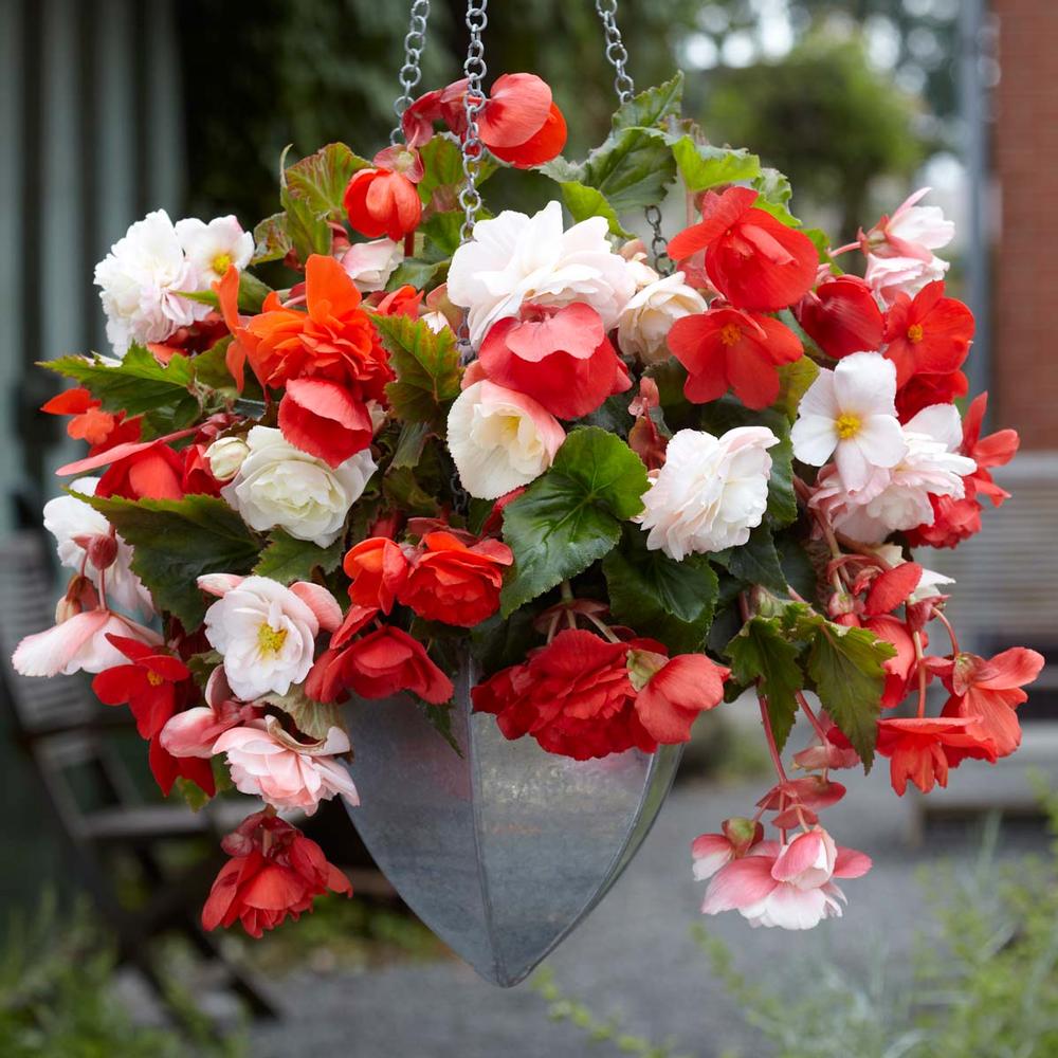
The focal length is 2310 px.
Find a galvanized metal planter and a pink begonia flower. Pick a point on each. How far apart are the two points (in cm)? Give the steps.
Galvanized metal planter: pixel (496, 826), depth ≈ 154.0 cm
Pink begonia flower: pixel (786, 882), depth ≈ 147.4 cm
Difference across the image ≈ 18.8 cm
Depth difference = 154.0 - 147.4 = 6.6 cm
Total distance = sqrt(difference across the image^2 + depth difference^2) = sqrt(18.8^2 + 6.6^2) = 19.9 cm
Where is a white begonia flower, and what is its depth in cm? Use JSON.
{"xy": [536, 268], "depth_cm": 143.8}
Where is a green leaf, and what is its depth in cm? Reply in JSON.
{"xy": [570, 513], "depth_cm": 143.5}
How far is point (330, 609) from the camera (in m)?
1.44
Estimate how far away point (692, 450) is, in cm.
142.2
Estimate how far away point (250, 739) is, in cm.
142.2
